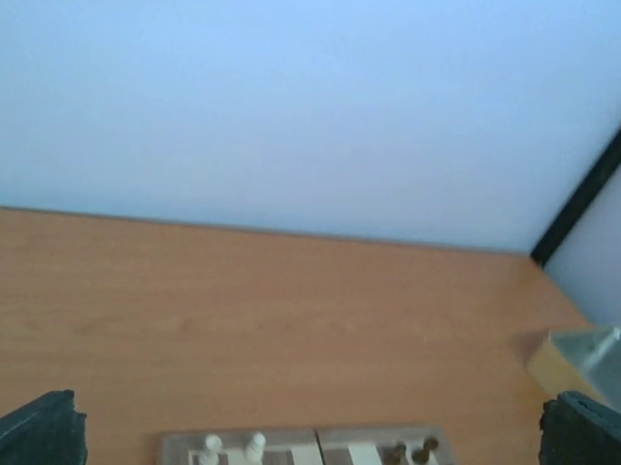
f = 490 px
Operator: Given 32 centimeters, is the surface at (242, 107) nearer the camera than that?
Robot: no
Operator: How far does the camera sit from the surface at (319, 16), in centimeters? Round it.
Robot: Its depth is about 61 centimeters.
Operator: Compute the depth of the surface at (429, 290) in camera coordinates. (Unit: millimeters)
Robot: The depth is 766 millimeters.
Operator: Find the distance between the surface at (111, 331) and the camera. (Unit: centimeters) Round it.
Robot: 52 centimeters from the camera.
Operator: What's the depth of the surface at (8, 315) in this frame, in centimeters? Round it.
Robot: The surface at (8, 315) sits about 50 centimeters away.
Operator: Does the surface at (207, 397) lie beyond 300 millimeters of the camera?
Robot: yes
